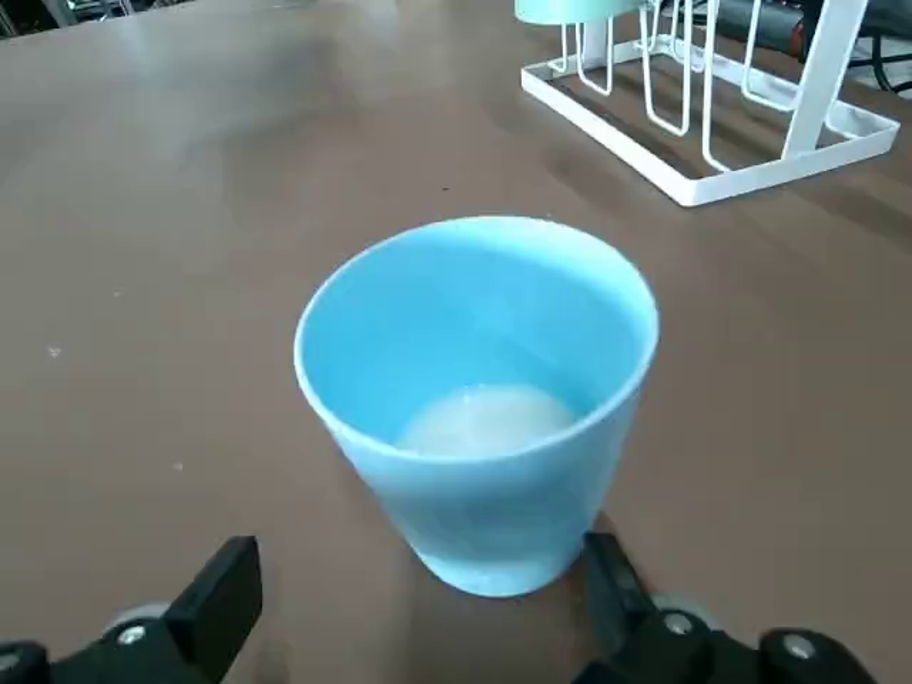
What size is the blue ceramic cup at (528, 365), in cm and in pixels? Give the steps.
Real size ~ 7.6 cm
Edges: (365, 480), (645, 284)
Apparent size = sqrt((645 - 365)**2 + (480 - 284)**2) = 342 px
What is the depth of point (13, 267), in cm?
33.8
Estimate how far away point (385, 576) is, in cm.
16.5
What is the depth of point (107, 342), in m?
0.269
